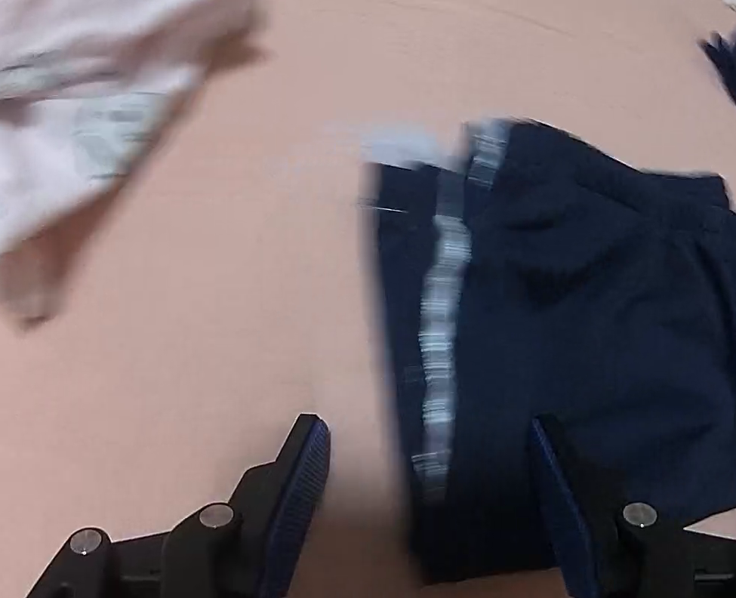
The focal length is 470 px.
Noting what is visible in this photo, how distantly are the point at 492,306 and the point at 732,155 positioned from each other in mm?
237

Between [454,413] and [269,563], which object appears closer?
[269,563]

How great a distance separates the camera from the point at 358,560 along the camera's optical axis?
0.113 metres

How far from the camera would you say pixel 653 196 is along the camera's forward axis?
171 millimetres

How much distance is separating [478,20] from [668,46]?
0.613 ft

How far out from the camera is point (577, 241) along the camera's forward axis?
0.155m

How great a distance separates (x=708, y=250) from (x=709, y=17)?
0.432m

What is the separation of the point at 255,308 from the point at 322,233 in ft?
0.112

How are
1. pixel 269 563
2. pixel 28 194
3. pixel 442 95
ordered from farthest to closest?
pixel 442 95, pixel 28 194, pixel 269 563

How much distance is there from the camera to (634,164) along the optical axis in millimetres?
198

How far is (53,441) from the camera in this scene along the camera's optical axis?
11.2 cm

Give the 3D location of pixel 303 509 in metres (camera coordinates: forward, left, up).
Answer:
(0.094, 0.015, -0.045)

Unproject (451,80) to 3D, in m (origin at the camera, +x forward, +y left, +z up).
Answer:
(0.200, -0.037, 0.103)

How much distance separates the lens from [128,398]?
0.122 metres

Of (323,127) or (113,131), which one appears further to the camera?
(323,127)

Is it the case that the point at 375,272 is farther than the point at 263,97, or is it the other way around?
the point at 263,97

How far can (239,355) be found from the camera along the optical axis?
0.435ft

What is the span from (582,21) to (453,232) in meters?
0.234

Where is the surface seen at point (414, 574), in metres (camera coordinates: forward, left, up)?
(0.113, -0.011, -0.076)

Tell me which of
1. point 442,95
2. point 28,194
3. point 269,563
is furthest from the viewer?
point 442,95

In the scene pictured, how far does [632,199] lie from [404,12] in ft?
0.518

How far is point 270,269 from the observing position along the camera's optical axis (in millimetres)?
145

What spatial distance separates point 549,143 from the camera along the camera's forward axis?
171 mm
